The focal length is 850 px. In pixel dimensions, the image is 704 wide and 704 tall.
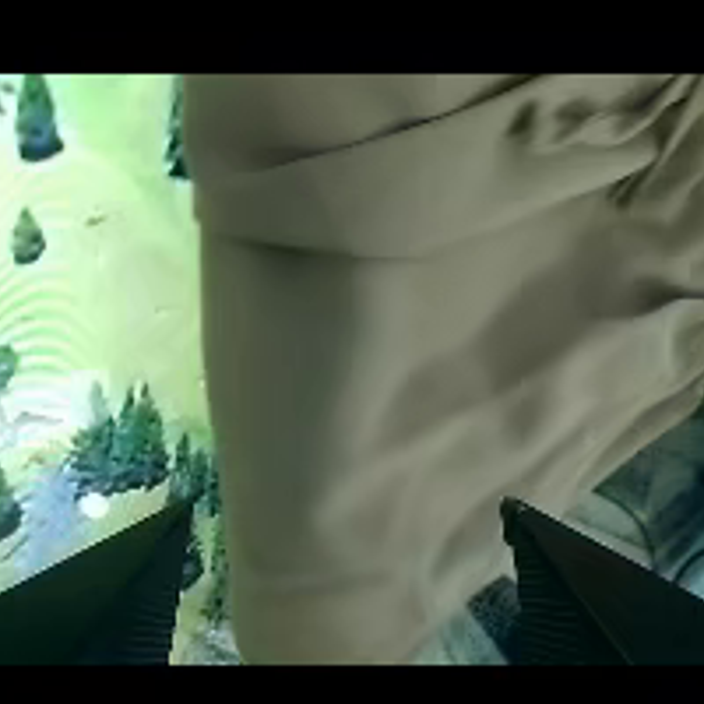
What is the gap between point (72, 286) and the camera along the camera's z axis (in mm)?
189

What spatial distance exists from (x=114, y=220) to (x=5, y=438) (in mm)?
55

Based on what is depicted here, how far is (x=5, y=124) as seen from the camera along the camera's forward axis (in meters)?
0.17

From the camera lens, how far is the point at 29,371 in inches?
7.28

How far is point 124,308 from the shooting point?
0.659ft

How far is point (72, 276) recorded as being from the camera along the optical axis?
188mm

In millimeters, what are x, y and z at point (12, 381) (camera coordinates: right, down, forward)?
(-74, 7, 183)

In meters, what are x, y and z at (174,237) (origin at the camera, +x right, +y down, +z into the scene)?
(-0.044, -0.028, 0.207)

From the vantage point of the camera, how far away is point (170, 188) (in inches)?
7.97

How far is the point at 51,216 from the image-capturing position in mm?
180

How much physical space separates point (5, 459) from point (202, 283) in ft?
0.21

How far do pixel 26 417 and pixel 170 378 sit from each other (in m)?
0.04

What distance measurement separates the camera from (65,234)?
18.4 cm

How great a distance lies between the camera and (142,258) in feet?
0.66

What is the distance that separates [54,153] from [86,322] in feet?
0.13

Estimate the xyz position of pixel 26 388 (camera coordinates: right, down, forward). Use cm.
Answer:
(-7.2, 0.8, 18.5)

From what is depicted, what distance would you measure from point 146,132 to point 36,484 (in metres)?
0.09
